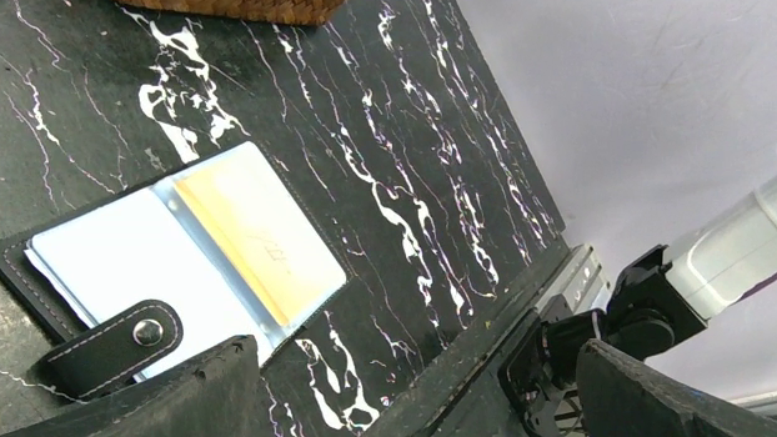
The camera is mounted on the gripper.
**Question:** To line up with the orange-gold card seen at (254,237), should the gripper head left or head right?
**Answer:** left

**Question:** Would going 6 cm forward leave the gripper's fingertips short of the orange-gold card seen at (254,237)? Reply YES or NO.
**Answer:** YES

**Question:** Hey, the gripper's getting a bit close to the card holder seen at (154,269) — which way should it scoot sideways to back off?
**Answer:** right

